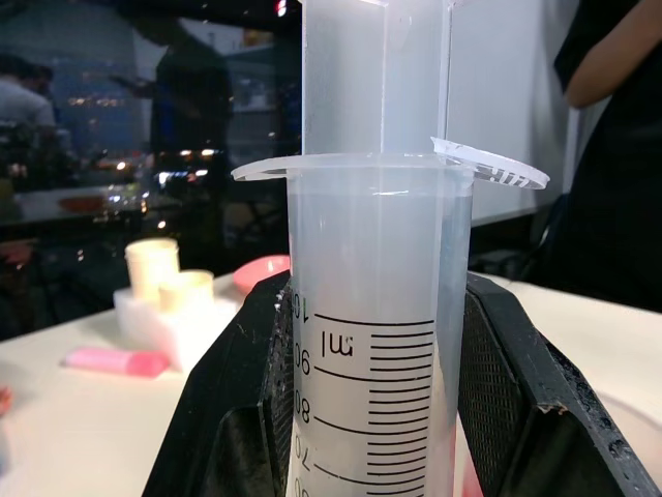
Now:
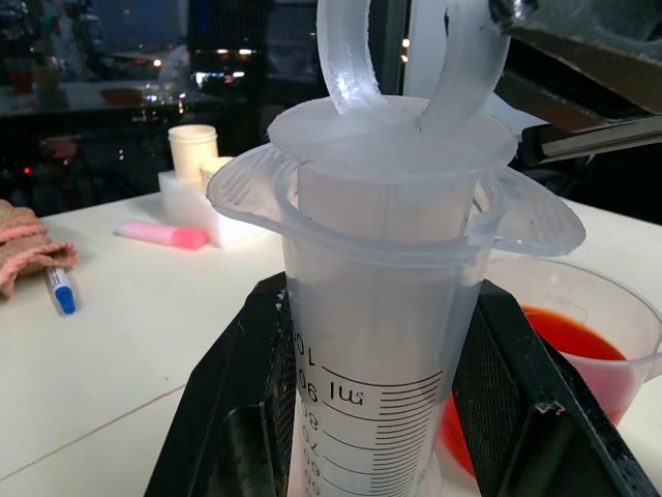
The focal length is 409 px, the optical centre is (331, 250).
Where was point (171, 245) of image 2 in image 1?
[125, 374]
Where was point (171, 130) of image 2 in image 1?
[129, 247]
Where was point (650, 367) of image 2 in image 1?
out of view
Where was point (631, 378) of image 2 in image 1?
out of view
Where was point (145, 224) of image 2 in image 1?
[97, 348]
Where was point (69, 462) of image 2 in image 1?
out of view
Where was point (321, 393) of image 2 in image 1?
moved
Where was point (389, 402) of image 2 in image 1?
moved
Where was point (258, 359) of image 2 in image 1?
on the gripper
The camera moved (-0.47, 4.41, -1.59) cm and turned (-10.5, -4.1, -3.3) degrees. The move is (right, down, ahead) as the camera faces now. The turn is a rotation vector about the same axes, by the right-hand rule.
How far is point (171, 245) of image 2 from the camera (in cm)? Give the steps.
Same point in image 1: (125, 374)
Lens distortion: small
With the camera's turn undone = (125, 374) rotated by (10.5, 4.1, 3.3) degrees = (163, 283)
Shift in y = 283 − 245 = 38 px
Pixels from centre = 283 − 250 = 33 px
Depth = (focal length × move down − pixels from centre × move ahead) ÷ shift = (409 × 4.41 − 33 × (-1.59)) ÷ 38 = (1803.69 − (-52.47)) ÷ 38 = 1856.16 ÷ 38 = 48.8 cm
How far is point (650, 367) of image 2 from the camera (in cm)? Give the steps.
Same point in image 1: out of view, so can't triangulate
Depth by eye ≈ 17.8 cm
